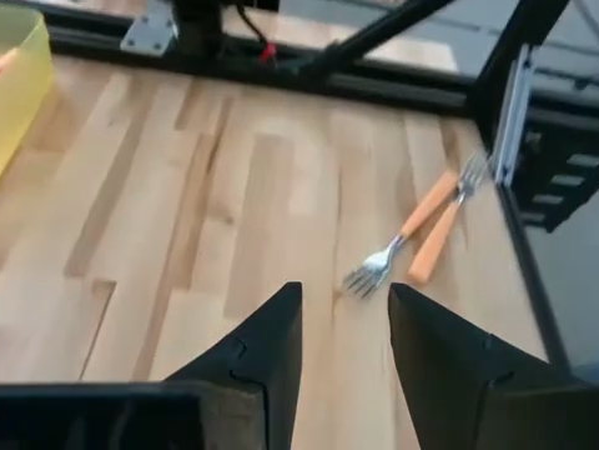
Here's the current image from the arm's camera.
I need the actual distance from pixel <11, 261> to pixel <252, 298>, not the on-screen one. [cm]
Approximately 19.2 cm
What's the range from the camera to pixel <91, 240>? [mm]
Approximately 343 mm
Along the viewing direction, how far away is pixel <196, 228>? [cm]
Approximately 36.5 cm
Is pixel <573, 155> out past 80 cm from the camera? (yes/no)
No
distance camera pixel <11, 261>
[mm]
Approximately 322 mm
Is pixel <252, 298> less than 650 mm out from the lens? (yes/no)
Yes
